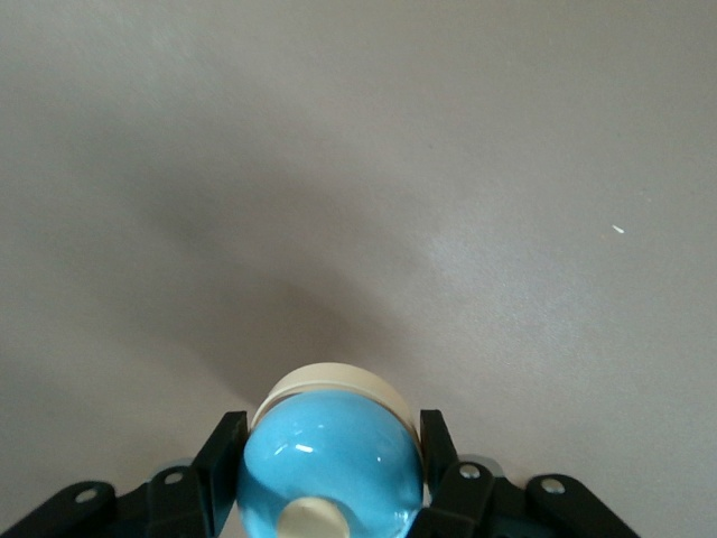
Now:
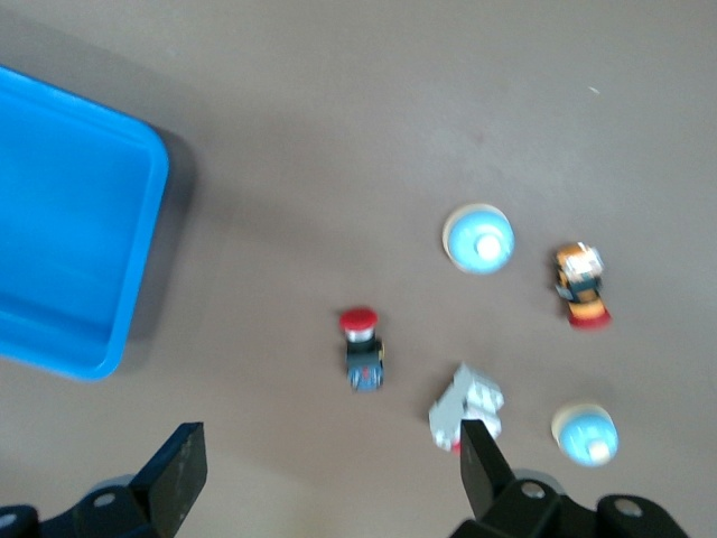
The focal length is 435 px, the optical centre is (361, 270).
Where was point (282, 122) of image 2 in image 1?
[63, 156]
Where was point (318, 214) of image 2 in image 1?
[95, 329]
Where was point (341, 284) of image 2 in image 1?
[112, 460]
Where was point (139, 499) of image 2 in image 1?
on the gripper
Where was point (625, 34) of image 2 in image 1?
[681, 150]
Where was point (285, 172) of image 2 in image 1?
[50, 241]
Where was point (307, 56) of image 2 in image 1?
[129, 55]
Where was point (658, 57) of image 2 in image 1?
out of view
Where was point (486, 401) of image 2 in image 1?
out of view
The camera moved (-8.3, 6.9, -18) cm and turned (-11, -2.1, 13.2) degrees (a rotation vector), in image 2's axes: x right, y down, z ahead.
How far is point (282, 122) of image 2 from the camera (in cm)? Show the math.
Same point in image 1: (63, 156)
Lens distortion: small
Without the rotation = (63, 156) rotated by (11, 2.1, -13.2) degrees = (42, 140)
Shift in x = 42 - 282 = -240 px
Pixels from centre = 42 - 361 = -319 px
Depth = (focal length * move right - pixels from centre * move ahead) / shift = (435 * (-8.3) - (-319) * (-18)) / (-240) = (-3610.5 - 5742) / (-240) = -9352.5 / (-240) = 39.0 cm
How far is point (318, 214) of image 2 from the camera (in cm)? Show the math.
Same point in image 1: (95, 329)
Lens distortion: small
Without the rotation = (95, 329) rotated by (11, 2.1, -13.2) degrees = (131, 300)
Shift in x = 131 - 318 = -187 px
Pixels from centre = 131 - 361 = -230 px
Depth = (focal length * move right - pixels from centre * move ahead) / shift = (435 * (-8.3) - (-230) * (-18)) / (-187) = (-3610.5 - 4140) / (-187) = -7750.5 / (-187) = 41.4 cm
